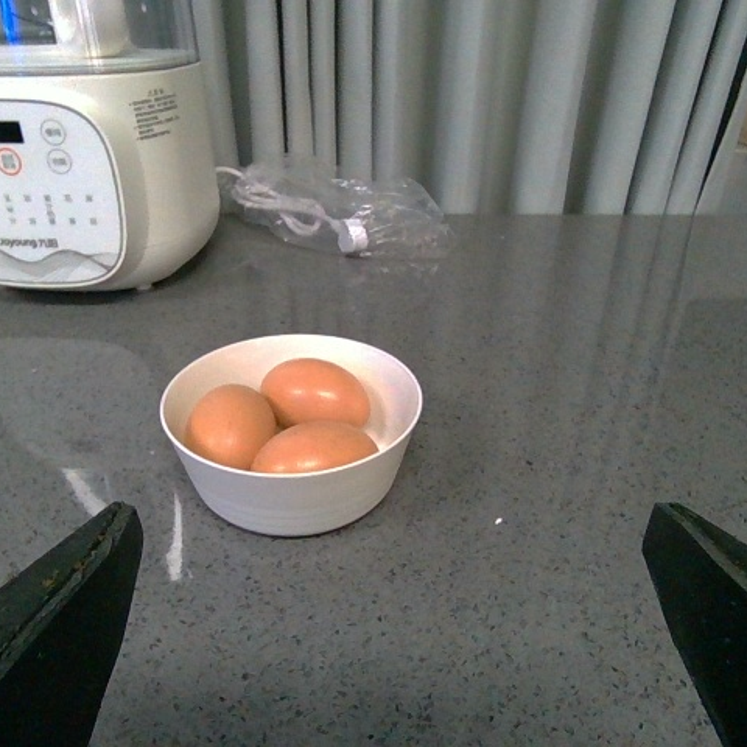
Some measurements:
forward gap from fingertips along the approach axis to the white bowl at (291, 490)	0.111m
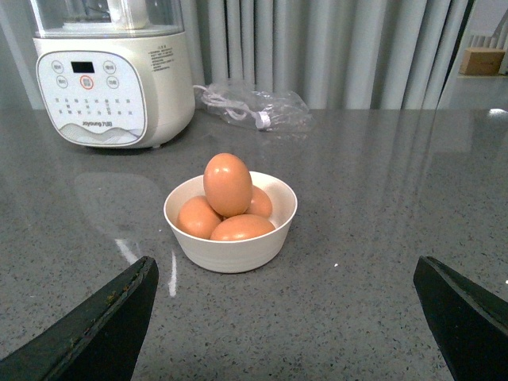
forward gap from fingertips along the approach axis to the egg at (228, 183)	0.156m
